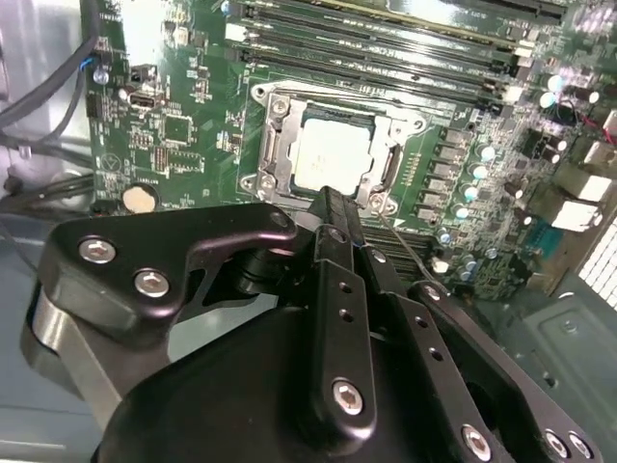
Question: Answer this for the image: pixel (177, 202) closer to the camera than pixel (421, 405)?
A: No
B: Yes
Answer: A

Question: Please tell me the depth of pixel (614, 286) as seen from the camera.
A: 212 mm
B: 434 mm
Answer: A

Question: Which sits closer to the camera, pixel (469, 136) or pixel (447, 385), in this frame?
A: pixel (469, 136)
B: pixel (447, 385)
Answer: B

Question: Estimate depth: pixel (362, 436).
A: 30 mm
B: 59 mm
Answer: B

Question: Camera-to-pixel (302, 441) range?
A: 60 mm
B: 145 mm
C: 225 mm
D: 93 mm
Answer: A

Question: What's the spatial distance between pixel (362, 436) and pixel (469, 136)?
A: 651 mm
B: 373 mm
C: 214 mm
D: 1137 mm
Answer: C

